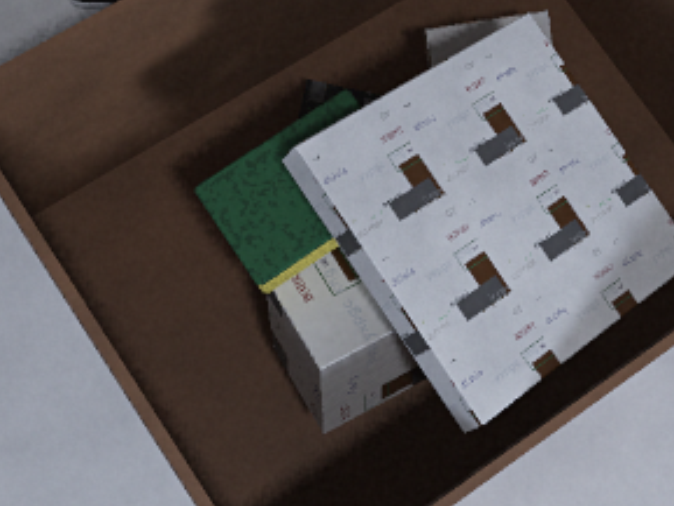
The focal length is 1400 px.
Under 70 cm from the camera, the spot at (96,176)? No
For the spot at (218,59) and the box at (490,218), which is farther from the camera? The spot at (218,59)
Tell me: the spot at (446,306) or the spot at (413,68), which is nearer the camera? The spot at (446,306)
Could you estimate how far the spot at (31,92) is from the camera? 73.4 cm
